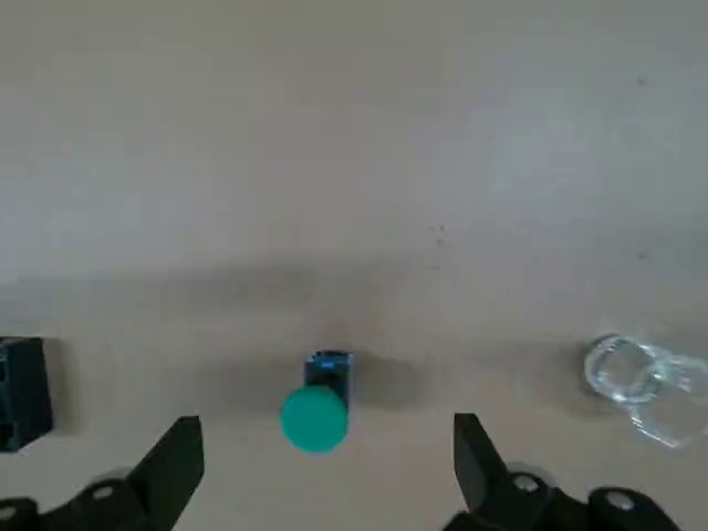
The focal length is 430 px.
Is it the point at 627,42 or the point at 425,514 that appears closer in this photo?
the point at 627,42

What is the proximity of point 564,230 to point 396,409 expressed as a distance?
0.557 ft

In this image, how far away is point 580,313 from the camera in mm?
289

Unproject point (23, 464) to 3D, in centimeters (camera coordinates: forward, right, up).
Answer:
(34.3, -26.7, -15.8)

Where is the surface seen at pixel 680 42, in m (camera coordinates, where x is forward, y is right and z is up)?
(0.266, 0.203, 0.140)

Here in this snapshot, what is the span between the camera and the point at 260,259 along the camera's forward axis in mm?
307

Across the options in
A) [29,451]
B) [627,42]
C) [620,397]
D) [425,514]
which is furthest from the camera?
[29,451]

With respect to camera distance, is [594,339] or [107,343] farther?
[107,343]

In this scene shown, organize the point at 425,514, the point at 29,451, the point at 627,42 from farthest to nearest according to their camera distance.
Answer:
the point at 29,451
the point at 425,514
the point at 627,42

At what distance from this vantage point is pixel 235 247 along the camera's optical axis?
308mm

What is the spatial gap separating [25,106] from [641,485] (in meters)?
0.517

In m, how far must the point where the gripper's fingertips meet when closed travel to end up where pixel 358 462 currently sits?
0.183

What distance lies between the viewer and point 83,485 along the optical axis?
0.340 meters

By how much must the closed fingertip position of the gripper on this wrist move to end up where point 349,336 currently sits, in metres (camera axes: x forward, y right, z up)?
(0.151, 0.004, 0.005)

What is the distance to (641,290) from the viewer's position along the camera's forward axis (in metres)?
0.283

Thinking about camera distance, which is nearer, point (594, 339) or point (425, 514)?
point (594, 339)

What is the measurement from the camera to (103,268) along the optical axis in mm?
319

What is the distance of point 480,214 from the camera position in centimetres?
28.9

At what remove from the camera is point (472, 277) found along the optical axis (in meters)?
0.293

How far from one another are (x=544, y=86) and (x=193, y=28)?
24.1cm

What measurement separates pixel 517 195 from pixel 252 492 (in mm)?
292

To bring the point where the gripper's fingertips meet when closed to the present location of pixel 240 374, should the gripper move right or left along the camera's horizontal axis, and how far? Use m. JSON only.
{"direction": "left", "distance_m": 0.077}

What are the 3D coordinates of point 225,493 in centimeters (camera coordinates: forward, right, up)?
(32.8, -10.0, -17.5)

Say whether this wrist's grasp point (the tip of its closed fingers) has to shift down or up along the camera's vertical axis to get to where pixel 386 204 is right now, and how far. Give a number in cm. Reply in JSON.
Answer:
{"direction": "up", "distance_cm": 9.8}

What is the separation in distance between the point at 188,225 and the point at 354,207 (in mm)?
121

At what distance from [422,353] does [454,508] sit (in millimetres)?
119

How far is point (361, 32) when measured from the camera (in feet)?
0.931
